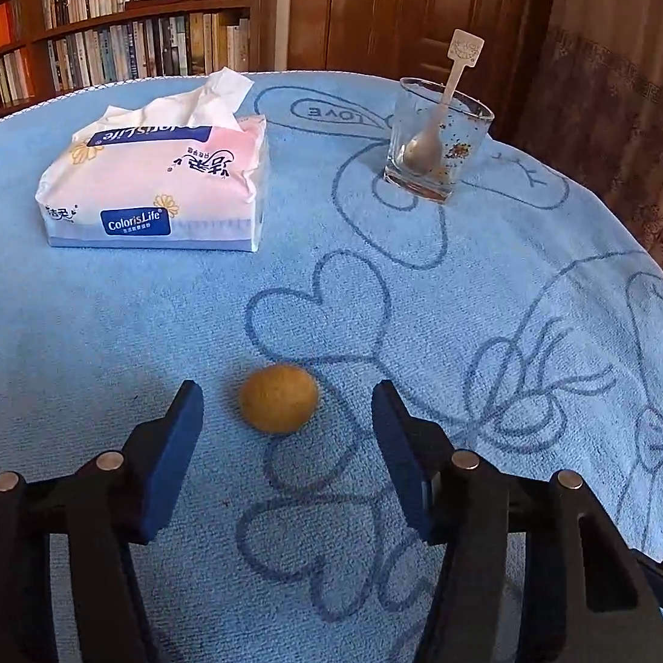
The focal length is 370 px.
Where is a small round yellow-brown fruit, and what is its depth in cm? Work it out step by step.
Location: (278, 398)
Opposite edges: (238, 398), (319, 398)
Apparent size = 319 − 238 = 81 px
Real size ≈ 3.0 cm
Distance = focal length × real size / apparent size = 370 × 3.0 / 81 = 13.7 cm
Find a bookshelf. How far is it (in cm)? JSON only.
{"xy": [120, 14], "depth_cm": 81.3}
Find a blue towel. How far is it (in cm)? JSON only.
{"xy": [47, 359], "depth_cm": 14.5}
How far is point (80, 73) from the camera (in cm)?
98.2
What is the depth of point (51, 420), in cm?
12.8
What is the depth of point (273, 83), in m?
0.341
